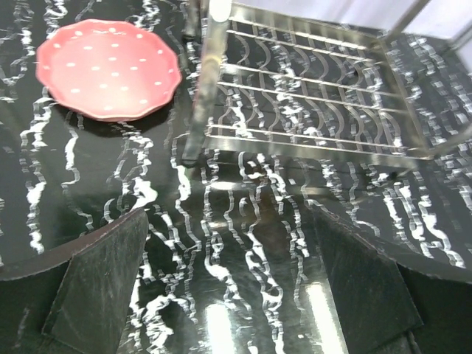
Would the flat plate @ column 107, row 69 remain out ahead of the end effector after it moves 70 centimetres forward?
no

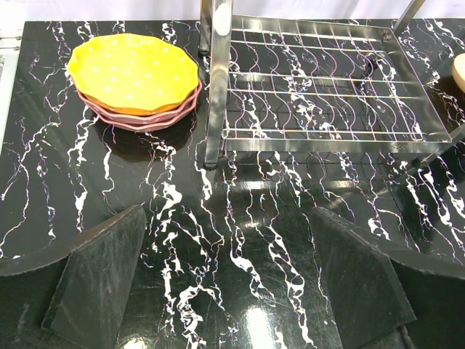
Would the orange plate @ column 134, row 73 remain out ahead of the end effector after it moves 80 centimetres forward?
no

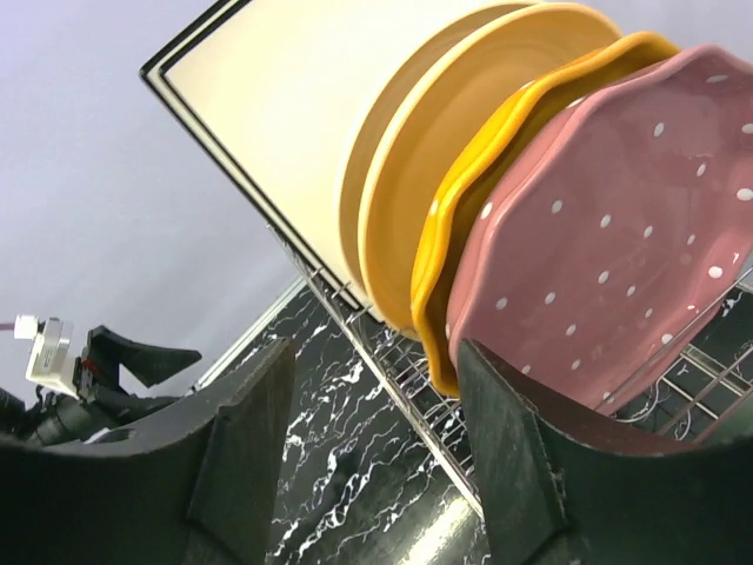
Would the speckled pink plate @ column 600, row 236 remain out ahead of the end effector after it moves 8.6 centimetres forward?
no

